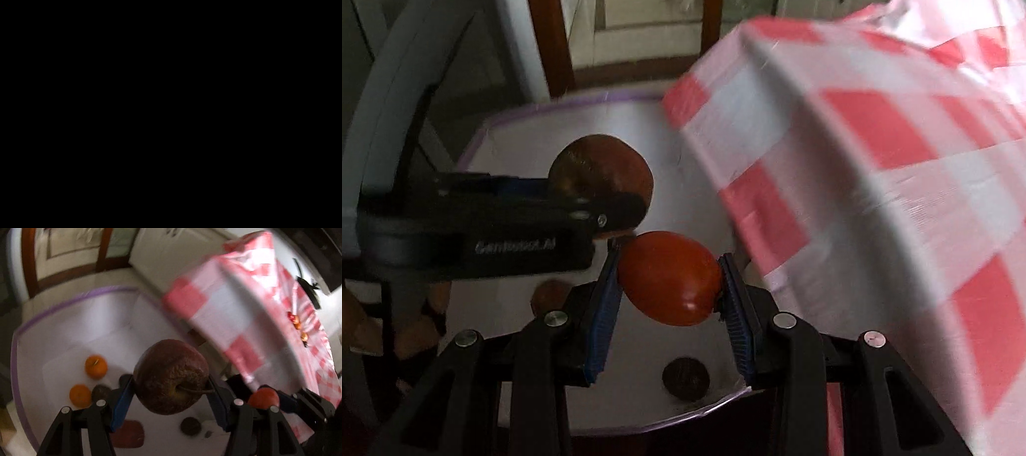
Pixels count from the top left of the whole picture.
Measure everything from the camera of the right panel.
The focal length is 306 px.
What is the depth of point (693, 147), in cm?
20.6
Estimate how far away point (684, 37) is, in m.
1.78
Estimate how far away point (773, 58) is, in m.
0.17
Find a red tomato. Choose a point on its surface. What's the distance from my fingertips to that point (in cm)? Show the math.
Where the fingertips would meet: at (673, 272), depth ≈ 12.9 cm
Red tomato: at (672, 277), depth ≈ 10.0 cm
Forward = object depth − fingertip depth = 10.0 − 12.9 = -2.9 cm
Right of the fingertips ≈ -0.1 cm
Down from the fingertips ≈ -0.6 cm
Straight-line distance = √(forward² + right² + down²) = √((-2.9)² + (-0.1)² + (-0.6)²) = 3.0 cm
